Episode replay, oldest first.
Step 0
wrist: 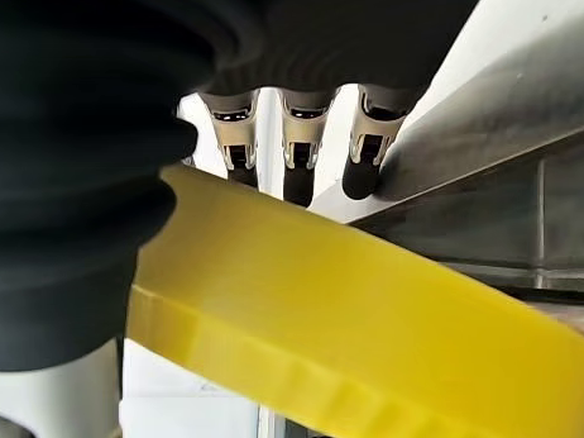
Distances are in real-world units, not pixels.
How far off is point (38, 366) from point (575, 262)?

Roughly 12.8 centimetres

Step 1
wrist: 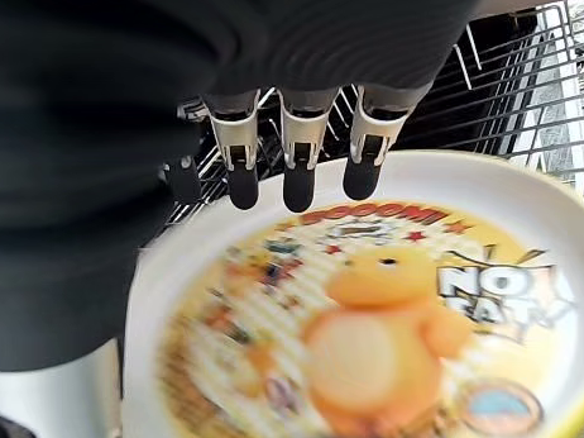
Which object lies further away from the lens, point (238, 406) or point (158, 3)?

Point (238, 406)

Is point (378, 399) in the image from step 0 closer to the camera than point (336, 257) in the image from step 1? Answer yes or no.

Yes

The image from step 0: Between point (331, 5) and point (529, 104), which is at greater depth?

Point (529, 104)

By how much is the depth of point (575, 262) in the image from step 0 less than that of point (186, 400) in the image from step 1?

2.5 centimetres

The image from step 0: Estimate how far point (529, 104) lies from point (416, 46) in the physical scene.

Roughly 4.8 centimetres

